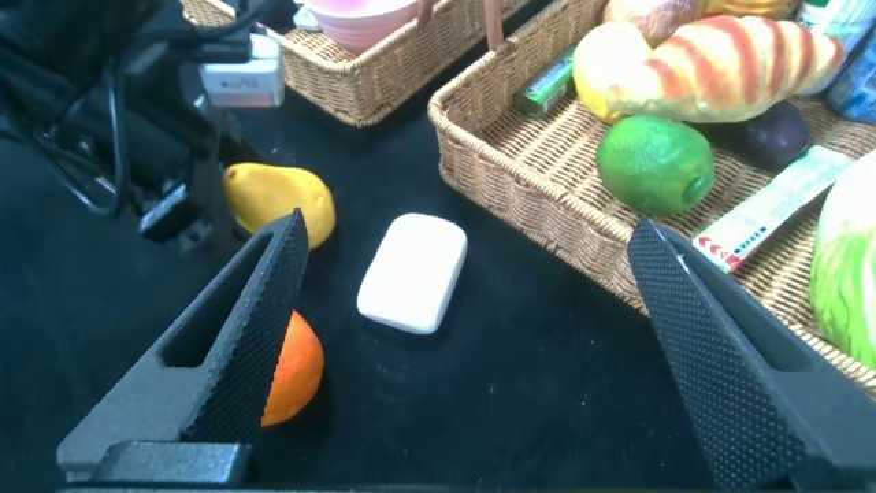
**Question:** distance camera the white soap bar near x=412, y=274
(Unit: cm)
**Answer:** Close to 31 centimeters.

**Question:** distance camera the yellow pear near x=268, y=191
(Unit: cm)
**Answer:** Close to 31 centimeters.

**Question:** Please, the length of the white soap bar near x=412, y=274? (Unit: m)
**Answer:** Probably 0.09 meters.

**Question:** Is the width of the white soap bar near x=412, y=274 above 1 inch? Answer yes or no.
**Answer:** Yes

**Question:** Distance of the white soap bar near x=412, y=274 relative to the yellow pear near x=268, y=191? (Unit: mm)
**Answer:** It comes to 116 millimeters.

